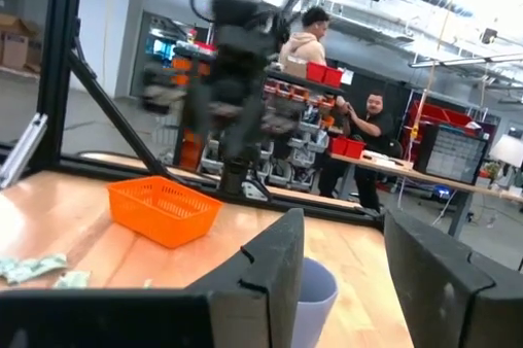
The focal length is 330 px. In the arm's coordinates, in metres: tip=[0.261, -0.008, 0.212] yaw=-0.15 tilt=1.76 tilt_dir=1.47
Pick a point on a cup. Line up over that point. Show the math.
Cup: pixel (319, 289)
Going straight down, the gripper lands: below the picture
Gap right in the picture ≈ 0.036 m
Gap up in the picture ≈ 0.211 m
Picture right, in the arm's axes = (cos(yaw), sin(yaw)) = (cos(-0.15), sin(-0.15)) = (0.989, -0.149)
Picture up, in the arm's axes = (-sin(yaw), cos(yaw)) = (0.149, 0.989)
Move = gap right × picture right + gap up × picture up = 0.036 × (0.989, -0.149) + 0.211 × (0.149, 0.989) = (0.067, 0.203) m
Target = tip + move = (0.261, -0.008) + (0.067, 0.203) = (0.328, 0.195) m
Distance to move = √(0.067² + 0.203²) = 0.214 m
Lined up before moving (within 0.02 m)? 0.214 ≥ 0.02, so no
